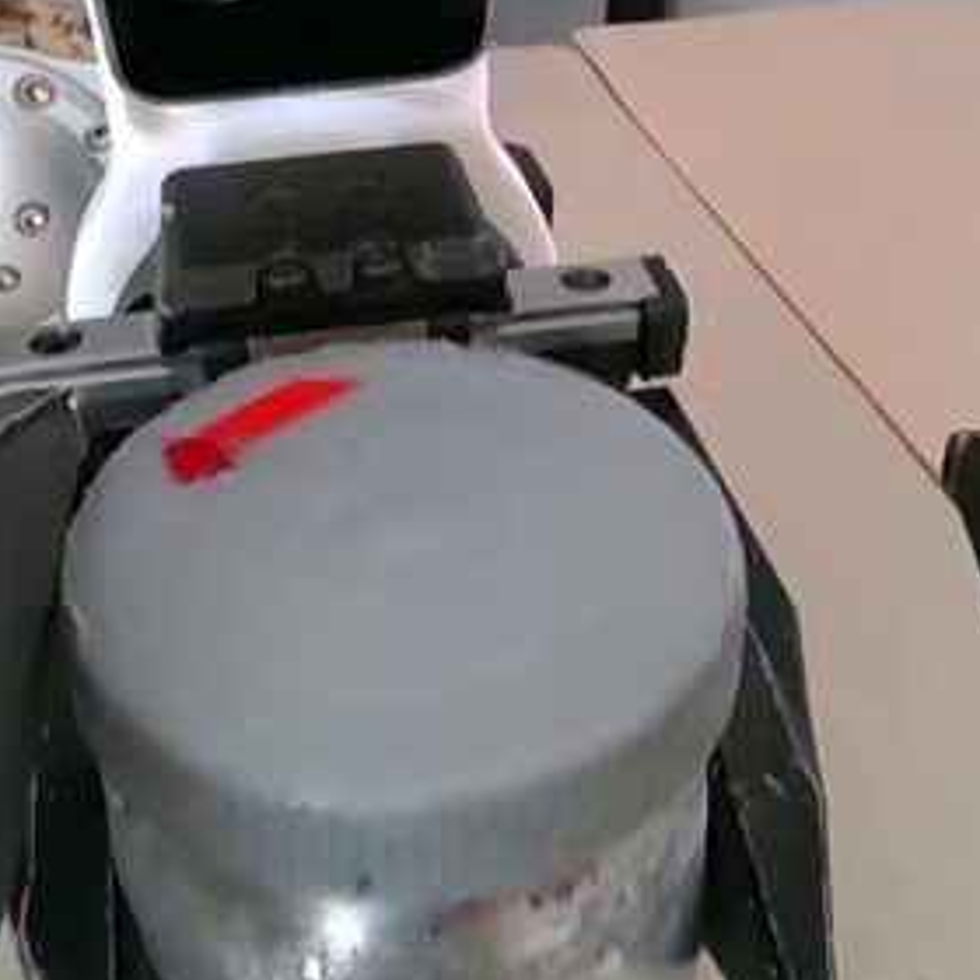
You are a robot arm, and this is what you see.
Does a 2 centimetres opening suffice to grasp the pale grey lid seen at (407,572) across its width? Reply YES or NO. NO.
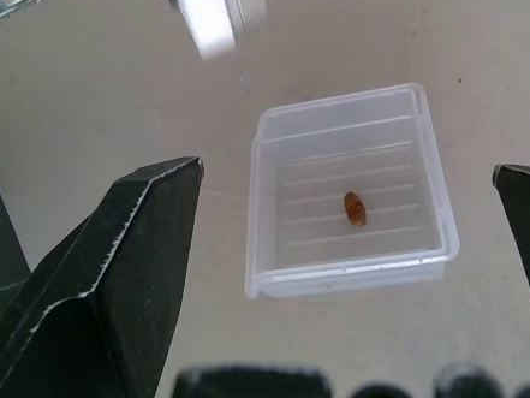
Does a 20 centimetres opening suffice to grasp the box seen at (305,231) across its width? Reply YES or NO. YES.
